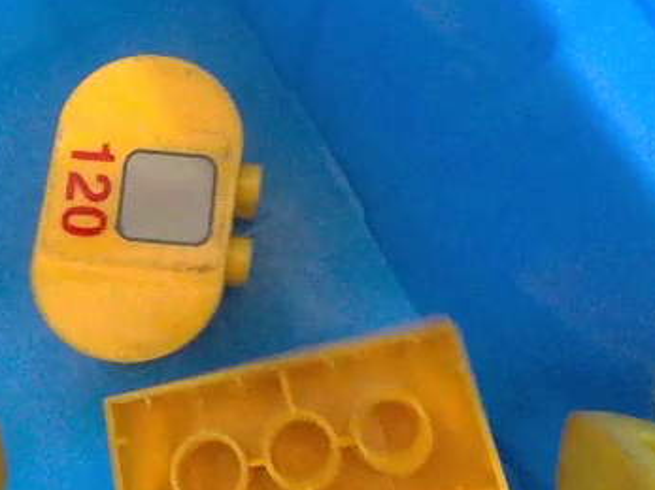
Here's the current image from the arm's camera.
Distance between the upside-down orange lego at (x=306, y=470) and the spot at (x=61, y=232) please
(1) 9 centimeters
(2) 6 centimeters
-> (2)
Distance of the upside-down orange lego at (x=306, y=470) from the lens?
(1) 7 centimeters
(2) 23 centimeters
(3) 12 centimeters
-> (3)
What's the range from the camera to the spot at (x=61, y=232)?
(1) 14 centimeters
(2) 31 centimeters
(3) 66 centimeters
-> (1)
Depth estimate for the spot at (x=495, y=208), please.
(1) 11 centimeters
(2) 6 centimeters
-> (1)
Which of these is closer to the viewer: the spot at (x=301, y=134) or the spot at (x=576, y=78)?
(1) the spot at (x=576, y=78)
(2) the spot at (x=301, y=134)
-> (1)
